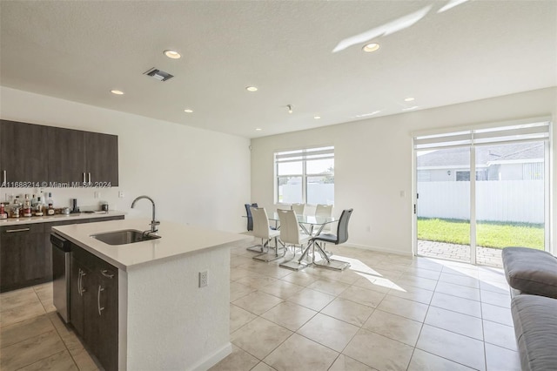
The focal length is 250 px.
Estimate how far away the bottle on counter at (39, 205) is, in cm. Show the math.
Opposite edges: (38, 196), (38, 216)
Real span ≈ 28.8 cm
Span in pixels = 216 − 196 = 20 px
Depth = focal length × real span / span in pixels = 250 × 28.8 / 20 = 360.0 cm
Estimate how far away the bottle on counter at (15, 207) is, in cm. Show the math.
Opposite edges: (15, 195), (15, 218)
Real span ≈ 30.4 cm
Span in pixels = 218 − 195 = 23 px
Depth = focal length × real span / span in pixels = 250 × 30.4 / 23 = 330.4 cm
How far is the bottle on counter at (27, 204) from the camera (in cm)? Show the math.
Opposite edges: (27, 194), (27, 217)
Real span ≈ 32.2 cm
Span in pixels = 217 − 194 = 23 px
Depth = focal length × real span / span in pixels = 250 × 32.2 / 23 = 350.0 cm
